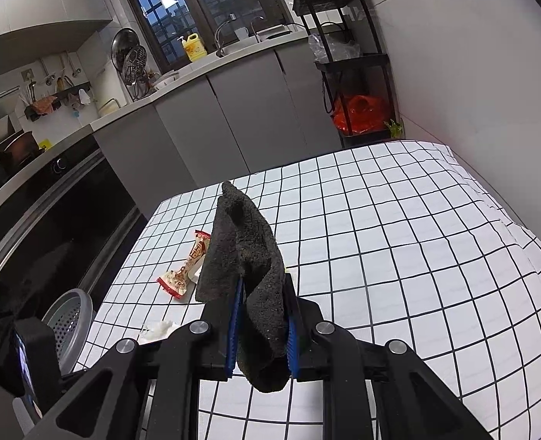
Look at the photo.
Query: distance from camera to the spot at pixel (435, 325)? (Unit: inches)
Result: About 6.8 inches.
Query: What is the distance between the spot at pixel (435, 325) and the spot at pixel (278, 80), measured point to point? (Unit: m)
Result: About 1.137 metres.
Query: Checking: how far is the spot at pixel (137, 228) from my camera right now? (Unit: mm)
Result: About 897 millimetres.
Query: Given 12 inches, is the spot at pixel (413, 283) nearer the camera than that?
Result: Yes.
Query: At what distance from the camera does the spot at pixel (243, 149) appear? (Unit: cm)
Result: About 125.5 centimetres.
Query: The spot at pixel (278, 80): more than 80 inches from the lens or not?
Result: No.
